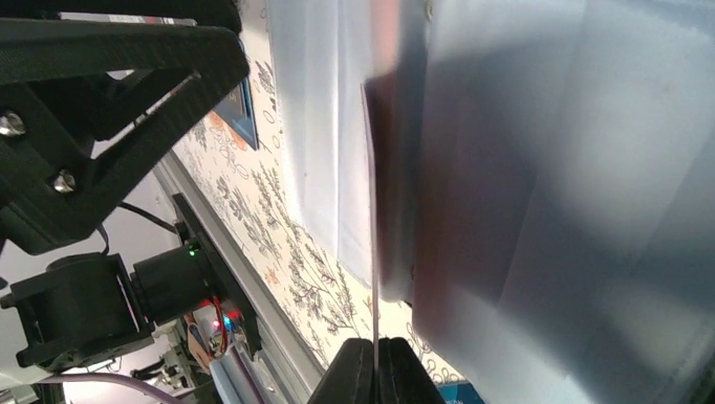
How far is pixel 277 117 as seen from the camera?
0.192 m

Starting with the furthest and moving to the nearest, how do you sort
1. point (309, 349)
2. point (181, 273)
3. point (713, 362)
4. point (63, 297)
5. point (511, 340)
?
1. point (181, 273)
2. point (63, 297)
3. point (309, 349)
4. point (511, 340)
5. point (713, 362)

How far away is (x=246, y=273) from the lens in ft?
1.184

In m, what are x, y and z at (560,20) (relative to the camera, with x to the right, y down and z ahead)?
(0.029, -0.026, 0.064)

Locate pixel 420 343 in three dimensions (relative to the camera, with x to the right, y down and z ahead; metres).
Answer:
(0.021, 0.048, 0.151)

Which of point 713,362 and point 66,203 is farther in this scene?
point 66,203

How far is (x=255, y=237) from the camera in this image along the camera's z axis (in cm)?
29.4

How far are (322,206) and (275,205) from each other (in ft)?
0.314

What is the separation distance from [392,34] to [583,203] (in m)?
0.051

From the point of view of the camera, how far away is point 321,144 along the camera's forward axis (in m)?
0.131

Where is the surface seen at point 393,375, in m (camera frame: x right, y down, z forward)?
(0.006, 0.029, 0.074)

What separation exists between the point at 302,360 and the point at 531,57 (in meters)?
0.276

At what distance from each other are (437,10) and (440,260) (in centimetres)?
5.6

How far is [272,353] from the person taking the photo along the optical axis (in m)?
0.366

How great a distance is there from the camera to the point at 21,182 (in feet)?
0.418

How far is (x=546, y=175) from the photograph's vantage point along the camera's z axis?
7.4 centimetres

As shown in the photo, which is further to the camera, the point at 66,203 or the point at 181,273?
the point at 181,273

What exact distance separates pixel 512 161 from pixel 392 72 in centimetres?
3.4

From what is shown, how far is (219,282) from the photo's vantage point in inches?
15.51

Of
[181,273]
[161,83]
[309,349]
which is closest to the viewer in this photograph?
[161,83]

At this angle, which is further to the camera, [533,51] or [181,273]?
[181,273]

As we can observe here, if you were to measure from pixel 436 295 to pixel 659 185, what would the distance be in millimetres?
65

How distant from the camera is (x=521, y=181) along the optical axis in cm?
7.9
